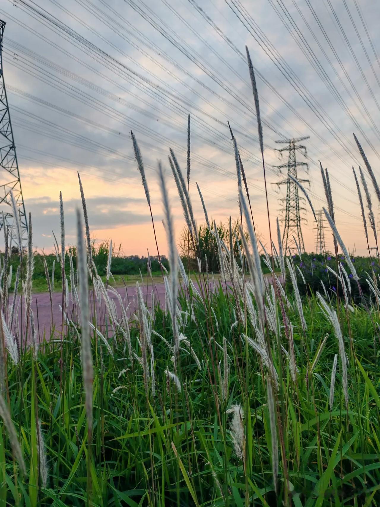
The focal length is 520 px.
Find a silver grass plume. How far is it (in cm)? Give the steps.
Position in the image: (85, 323)
Edges: (78, 210), (90, 432)
Size in pixels = sqrt((90 - 78)^2 + (432 - 210)^2) = 222 px
Real size: about 16.0 cm
Depth = focal length * real size / size in pixels = 520 * 16.0 / 222 = 37.5 cm
